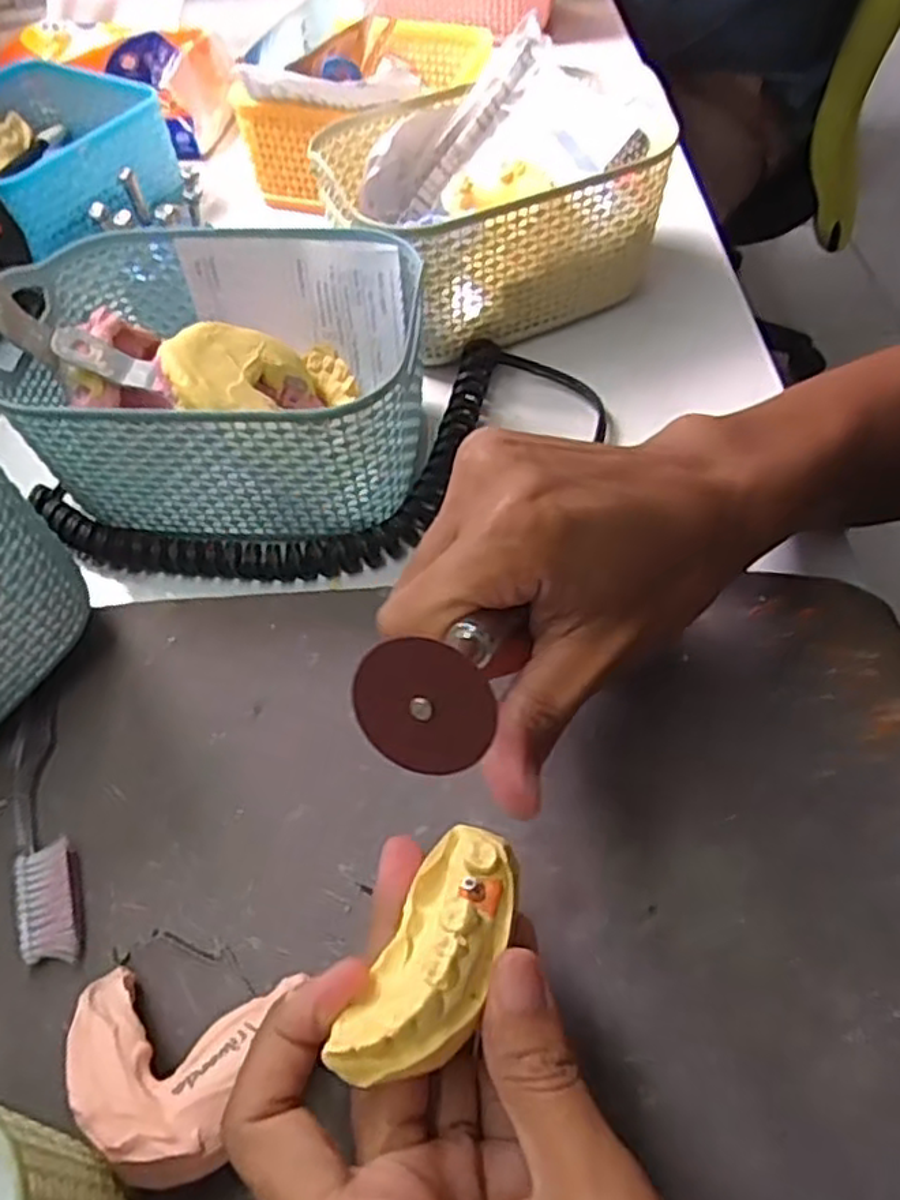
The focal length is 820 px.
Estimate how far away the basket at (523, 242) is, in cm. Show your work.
Opposite edges: (308, 153), (674, 153)
Actual size ≈ 19.2 cm
Apparent size = 674 − 308 = 366 px
Depth = focal length × actual size / apparent size = 820 × 19.2 / 366 = 43.0 cm
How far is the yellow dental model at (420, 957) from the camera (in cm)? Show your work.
Opposite edges: (501, 836), (362, 1088)
Actual size ≈ 7.1 cm
Apparent size = √((501 − 362)² + (1088 − 836)²) = 288 px
Depth = focal length × actual size / apparent size = 820 × 7.1 / 288 = 20.2 cm
